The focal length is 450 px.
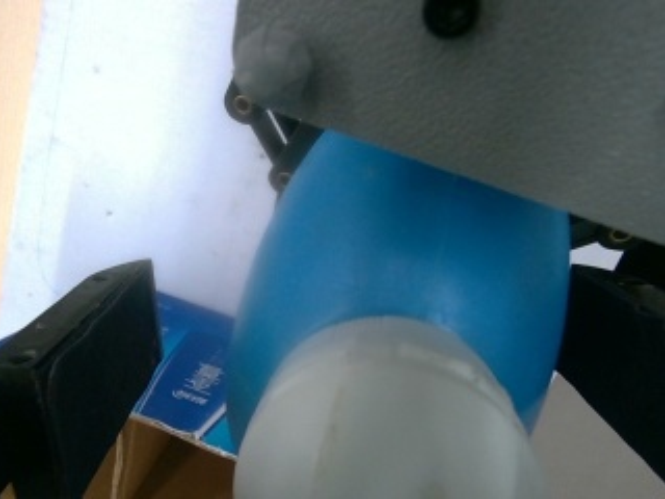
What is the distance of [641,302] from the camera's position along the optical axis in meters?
0.09

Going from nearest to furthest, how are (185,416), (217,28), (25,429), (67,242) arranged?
(25,429) < (185,416) < (217,28) < (67,242)

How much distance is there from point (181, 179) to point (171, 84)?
78mm

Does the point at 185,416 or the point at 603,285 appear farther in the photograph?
the point at 185,416

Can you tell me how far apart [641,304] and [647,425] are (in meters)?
0.02

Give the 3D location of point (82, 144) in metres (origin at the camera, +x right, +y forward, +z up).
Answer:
(-0.219, 0.381, 0.092)

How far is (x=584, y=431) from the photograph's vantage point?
1.376 ft

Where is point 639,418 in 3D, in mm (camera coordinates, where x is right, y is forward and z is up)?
(62, 94, -35)

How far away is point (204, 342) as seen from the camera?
343mm

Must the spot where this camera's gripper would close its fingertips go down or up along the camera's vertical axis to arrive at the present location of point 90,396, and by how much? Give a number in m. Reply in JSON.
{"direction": "down", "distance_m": 0.020}

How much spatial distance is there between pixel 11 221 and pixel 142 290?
396mm

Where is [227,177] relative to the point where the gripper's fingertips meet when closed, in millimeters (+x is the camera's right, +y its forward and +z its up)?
(-93, 262, 68)

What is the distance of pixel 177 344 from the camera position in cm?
33.0

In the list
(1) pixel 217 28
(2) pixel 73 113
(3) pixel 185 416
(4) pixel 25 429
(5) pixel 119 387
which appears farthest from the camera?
(2) pixel 73 113

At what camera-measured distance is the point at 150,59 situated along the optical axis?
14.16 inches

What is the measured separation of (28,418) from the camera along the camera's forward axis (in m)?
0.07

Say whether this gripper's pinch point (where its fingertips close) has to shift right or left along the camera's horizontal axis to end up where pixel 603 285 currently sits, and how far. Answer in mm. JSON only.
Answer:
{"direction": "right", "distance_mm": 55}

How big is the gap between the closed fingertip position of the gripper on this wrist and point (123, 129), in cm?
33.7

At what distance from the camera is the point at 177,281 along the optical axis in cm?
40.2

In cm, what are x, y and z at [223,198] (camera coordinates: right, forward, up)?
(-9.3, 38.0, 4.3)

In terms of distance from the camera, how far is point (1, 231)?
425 mm

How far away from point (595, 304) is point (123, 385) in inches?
4.17

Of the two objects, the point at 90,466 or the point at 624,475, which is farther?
the point at 624,475

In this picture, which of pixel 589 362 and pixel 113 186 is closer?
pixel 589 362

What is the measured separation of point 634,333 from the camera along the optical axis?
93mm

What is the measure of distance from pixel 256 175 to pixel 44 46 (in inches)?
8.26

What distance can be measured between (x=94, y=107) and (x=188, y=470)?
308 mm
